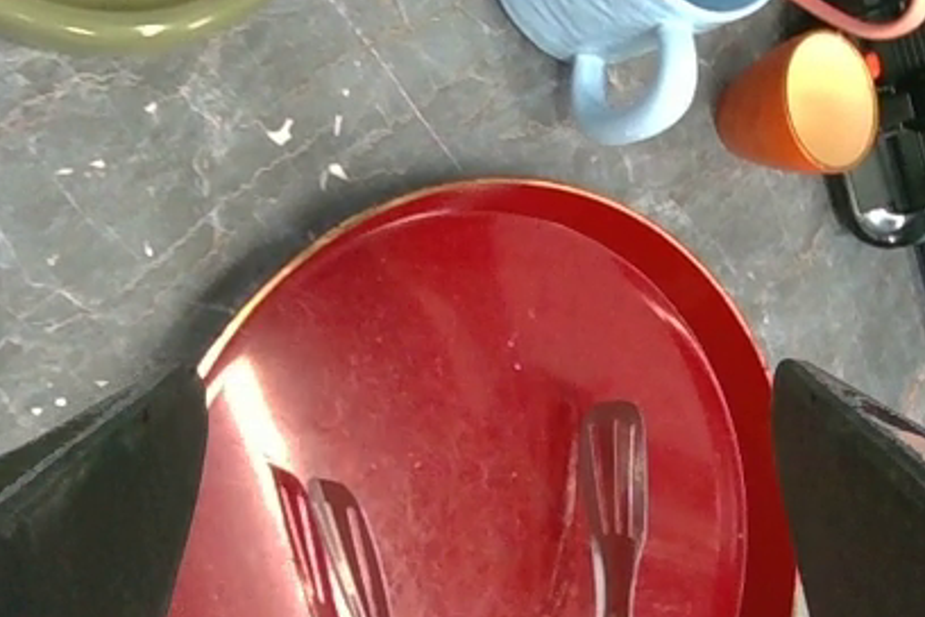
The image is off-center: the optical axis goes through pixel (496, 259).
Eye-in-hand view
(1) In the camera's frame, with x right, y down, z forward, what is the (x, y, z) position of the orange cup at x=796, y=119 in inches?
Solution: 5.2, -2.4, 16.8
